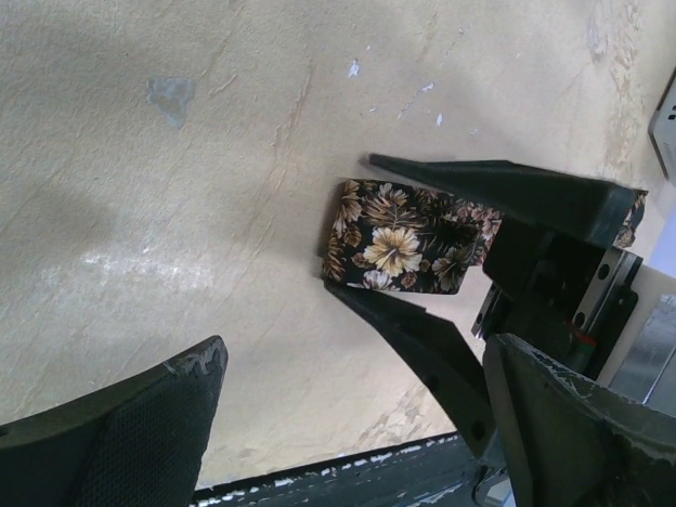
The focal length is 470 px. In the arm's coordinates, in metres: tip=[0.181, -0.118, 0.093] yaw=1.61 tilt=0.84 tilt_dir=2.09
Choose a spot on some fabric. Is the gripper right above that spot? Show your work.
Fabric: at (411, 233)
Where the gripper would land: (229, 255)
Error right in the image ~ 0.078 m
Error up in the image ~ -0.002 m
Image right, in the arm's axes = (cos(yaw), sin(yaw)) = (cos(1.61), sin(1.61)) = (-0.039, 0.999)
Image up, in the arm's axes = (-sin(yaw), cos(yaw)) = (-0.999, -0.039)
Move = error right * image right + error up * image up = 0.078 * (-0.039, 0.999) + (-0.002) * (-0.999, -0.039) = (-0.001, 0.078) m
Target = tip + move = (0.181, -0.118) + (-0.001, 0.078) = (0.180, -0.040) m
Distance to move = sqrt((-0.001)**2 + 0.078**2) = 0.078 m
Lined up (within 0.02 m)? 0.078 >= 0.02, so no
